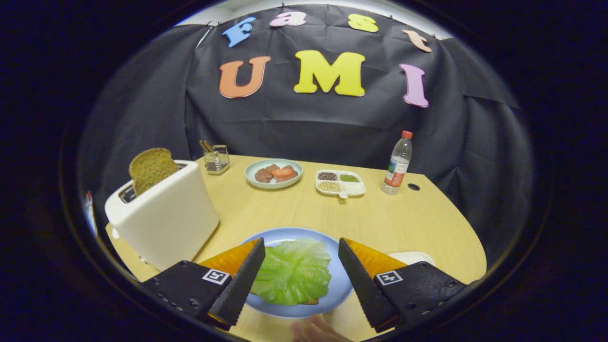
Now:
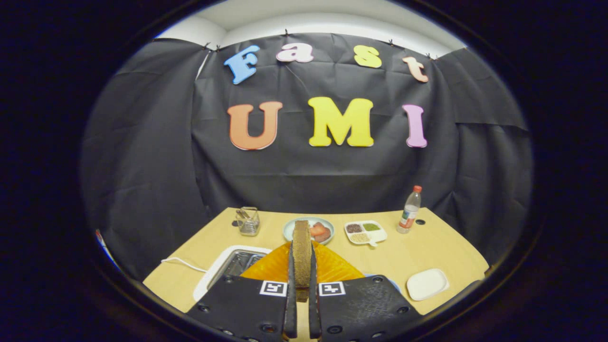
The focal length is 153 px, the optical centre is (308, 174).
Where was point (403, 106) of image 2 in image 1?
[400, 65]
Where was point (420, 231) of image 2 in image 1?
[410, 196]
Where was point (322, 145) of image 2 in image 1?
[307, 92]
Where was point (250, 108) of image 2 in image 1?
[240, 63]
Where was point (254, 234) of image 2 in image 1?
[219, 173]
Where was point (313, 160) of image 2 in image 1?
[297, 106]
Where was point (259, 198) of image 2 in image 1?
[240, 144]
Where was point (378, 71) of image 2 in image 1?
[373, 34]
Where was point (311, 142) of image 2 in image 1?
[296, 89]
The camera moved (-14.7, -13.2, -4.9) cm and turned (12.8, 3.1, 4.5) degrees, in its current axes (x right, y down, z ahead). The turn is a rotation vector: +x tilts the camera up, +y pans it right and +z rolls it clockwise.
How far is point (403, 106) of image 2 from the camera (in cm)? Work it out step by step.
Match in image 1: (400, 65)
Lens distortion: too large to triangulate
Estimated depth ≈ 69.8 cm
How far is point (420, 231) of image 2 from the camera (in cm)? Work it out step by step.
Match in image 1: (410, 196)
Lens distortion: too large to triangulate
Estimated depth ≈ 50.2 cm
